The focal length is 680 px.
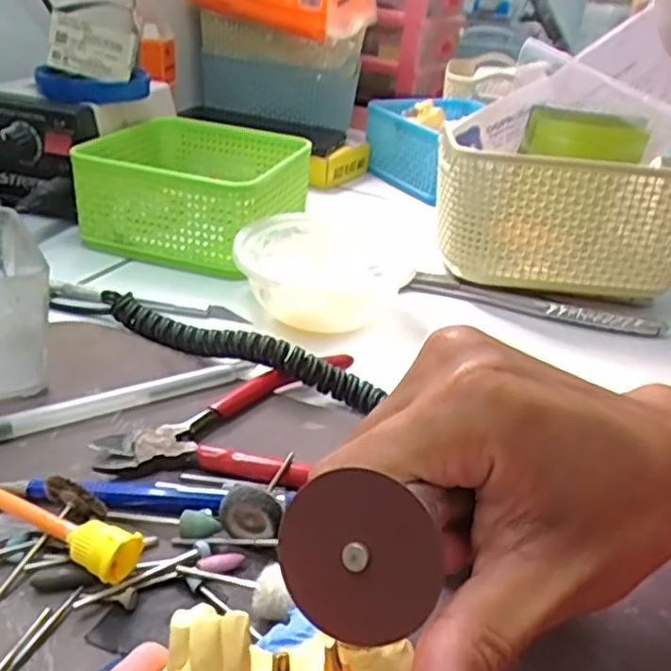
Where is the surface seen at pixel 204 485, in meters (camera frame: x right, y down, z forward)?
(-0.053, 0.060, 0.273)

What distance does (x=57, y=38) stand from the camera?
0.449 m

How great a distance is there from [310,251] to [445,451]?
0.255 meters

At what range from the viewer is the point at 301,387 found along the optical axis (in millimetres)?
330

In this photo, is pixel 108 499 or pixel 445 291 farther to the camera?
pixel 445 291

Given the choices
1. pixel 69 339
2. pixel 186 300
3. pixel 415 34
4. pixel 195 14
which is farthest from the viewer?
pixel 415 34

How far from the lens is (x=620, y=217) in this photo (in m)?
0.409

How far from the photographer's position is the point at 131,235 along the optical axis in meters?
0.441

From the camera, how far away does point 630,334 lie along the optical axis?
0.426 m

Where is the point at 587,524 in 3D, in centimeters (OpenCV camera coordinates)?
(6.3, 4.7, 17.0)

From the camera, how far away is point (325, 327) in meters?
0.385

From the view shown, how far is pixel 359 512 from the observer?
12.8cm

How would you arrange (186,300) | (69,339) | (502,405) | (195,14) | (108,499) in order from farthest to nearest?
1. (195,14)
2. (186,300)
3. (69,339)
4. (108,499)
5. (502,405)

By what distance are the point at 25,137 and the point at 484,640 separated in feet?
1.432

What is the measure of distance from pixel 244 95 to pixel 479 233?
0.386 m

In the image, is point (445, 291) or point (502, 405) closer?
point (502, 405)

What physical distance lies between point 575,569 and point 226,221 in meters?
0.308

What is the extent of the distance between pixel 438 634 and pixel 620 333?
0.328 metres

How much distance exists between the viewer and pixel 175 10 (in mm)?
666

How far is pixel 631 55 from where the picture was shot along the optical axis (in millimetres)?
405

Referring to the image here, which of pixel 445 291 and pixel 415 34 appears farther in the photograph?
pixel 415 34

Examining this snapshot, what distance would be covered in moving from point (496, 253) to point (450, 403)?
10.76 inches

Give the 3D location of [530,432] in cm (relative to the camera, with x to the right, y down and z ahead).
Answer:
(4.7, 2.3, 16.5)
